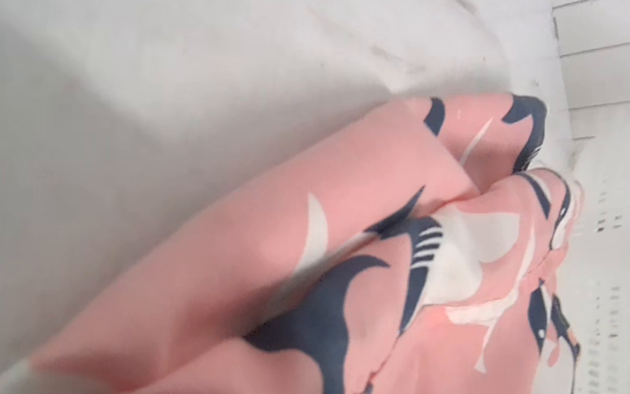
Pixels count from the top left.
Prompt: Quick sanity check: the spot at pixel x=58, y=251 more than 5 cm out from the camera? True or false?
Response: true

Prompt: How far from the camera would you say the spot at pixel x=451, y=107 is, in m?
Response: 0.169 m, roughly.

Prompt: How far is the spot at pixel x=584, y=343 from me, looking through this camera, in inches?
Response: The spot at pixel x=584, y=343 sits about 18.0 in away.

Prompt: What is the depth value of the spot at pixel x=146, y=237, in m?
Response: About 0.087 m.

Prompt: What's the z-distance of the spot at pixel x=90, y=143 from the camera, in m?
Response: Around 0.080 m.

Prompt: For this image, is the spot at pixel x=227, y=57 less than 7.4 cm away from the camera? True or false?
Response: false

